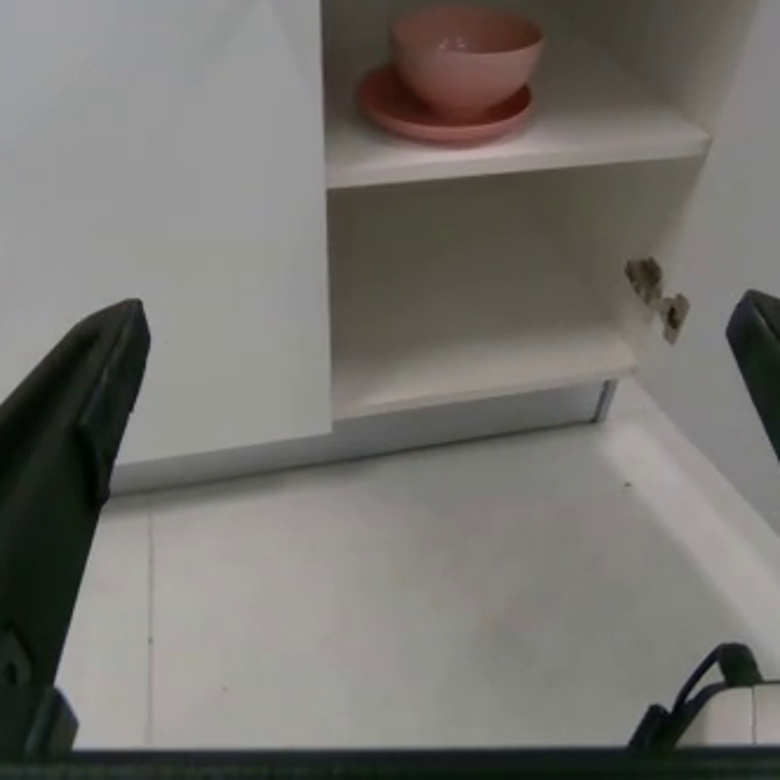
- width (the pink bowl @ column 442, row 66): 12.3cm
